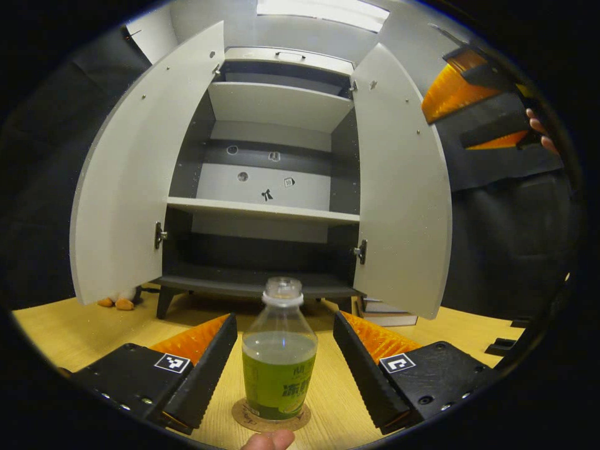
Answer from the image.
- pixel (x=219, y=331)-pixel (x=199, y=362) closer to camera: Pixel (x=199, y=362).
